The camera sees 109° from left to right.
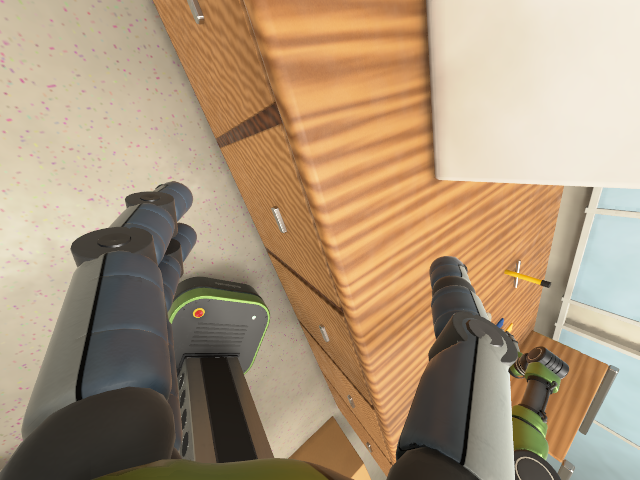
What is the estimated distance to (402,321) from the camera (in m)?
0.708

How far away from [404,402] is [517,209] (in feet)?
2.969

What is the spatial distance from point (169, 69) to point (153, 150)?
1.124ft

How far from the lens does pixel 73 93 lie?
84.7 centimetres

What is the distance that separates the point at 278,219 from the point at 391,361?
0.590 metres

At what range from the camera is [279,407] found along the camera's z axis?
181.8cm

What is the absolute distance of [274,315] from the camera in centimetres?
157.0

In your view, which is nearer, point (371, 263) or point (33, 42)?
point (371, 263)

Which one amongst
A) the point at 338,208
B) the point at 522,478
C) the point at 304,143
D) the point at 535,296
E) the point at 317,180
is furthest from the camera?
the point at 535,296

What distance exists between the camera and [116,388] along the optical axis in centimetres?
3.6

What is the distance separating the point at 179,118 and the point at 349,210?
100.4cm

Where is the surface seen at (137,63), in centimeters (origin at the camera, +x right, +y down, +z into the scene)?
(-72.7, -70.3, 91.5)

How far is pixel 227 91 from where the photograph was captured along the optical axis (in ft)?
2.137

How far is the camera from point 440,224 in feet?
2.239

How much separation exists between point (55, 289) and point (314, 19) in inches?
53.58

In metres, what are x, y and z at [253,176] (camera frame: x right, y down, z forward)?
(-0.242, -0.231, 0.837)

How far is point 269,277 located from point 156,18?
50.96 inches

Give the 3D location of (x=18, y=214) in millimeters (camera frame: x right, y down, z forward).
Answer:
(-1116, -94, 851)

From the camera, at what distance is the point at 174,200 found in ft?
0.319

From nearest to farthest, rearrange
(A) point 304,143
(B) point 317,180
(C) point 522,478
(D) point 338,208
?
(A) point 304,143 → (B) point 317,180 → (D) point 338,208 → (C) point 522,478

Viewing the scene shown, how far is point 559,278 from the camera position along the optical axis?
1.922m

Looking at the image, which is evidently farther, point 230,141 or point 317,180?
point 230,141

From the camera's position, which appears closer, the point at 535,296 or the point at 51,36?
the point at 51,36
